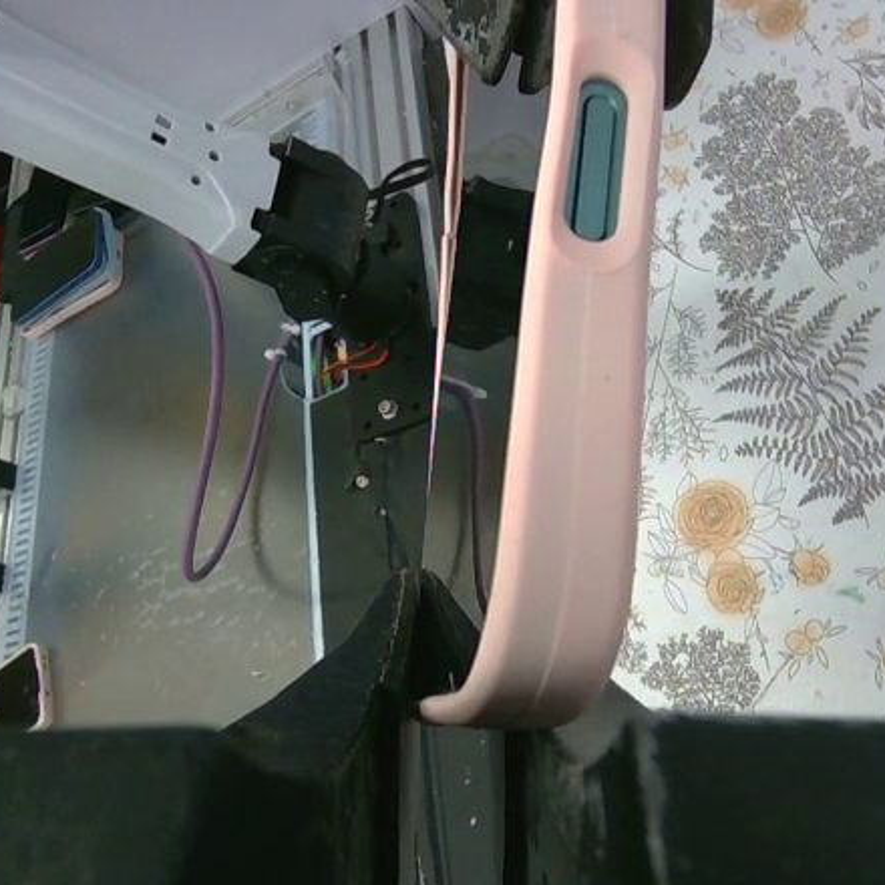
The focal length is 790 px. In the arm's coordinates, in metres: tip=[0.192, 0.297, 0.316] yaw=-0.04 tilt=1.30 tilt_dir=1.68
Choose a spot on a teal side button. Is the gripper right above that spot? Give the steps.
Teal side button: pixel (590, 161)
Going straight down, the gripper lands at: (736, 729)
Error right in the picture ≈ 0.053 m, after correcting for the viewing angle (in raw pixels, the point is left of the landing spot)
Error up in the picture ≈ 0.017 m
Picture right, in the arm's axes = (cos(yaw), sin(yaw)) = (cos(-0.04), sin(-0.04)) = (0.999, -0.040)
Picture up, in the arm's axes = (-sin(yaw), cos(yaw)) = (0.040, 0.999)
Move = error right × picture right + error up × picture up = 0.053 × (0.999, -0.040) + 0.017 × (0.040, 0.999) = (0.054, 0.015) m
Goal = tip + move = (0.192, 0.297) + (0.054, 0.015) = (0.246, 0.312) m
Length of the move = √(0.054² + 0.015²) = 0.056 m
Lined up (within 0.02 m)? 0.056 ≥ 0.02, so no
